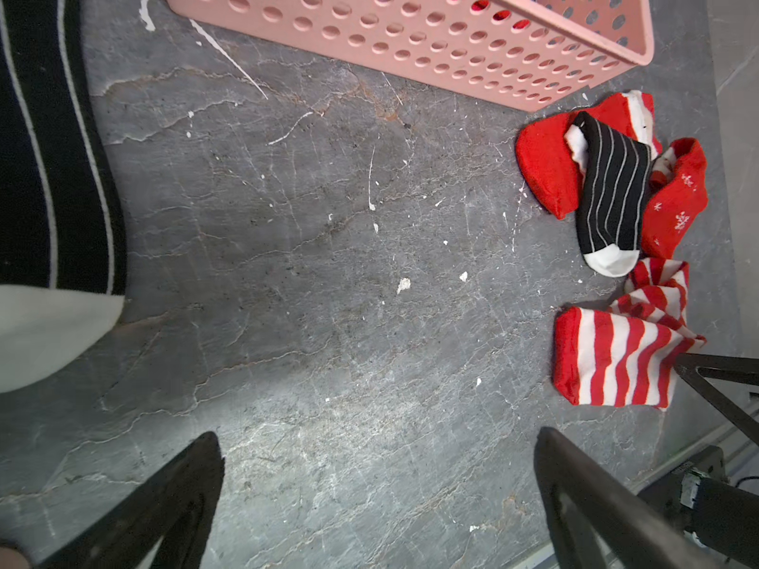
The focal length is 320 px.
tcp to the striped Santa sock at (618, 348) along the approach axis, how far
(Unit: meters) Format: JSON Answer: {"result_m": 0.155}
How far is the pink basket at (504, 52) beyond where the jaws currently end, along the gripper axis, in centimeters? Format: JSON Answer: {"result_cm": 16.1}
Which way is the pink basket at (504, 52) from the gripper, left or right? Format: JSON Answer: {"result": "right"}
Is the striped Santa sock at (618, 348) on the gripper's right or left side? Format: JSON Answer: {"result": "right"}
